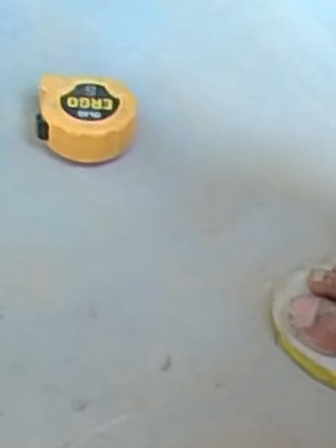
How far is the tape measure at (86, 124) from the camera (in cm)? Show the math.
Endpoints: (36, 118), (136, 118)
Real size: about 6.9 cm
Apparent size = 136 - 36 = 100 px
Focal length: about 820 px
Distance from the camera = focal length * real size / apparent size = 820 * 6.9 / 100 = 56.6 cm
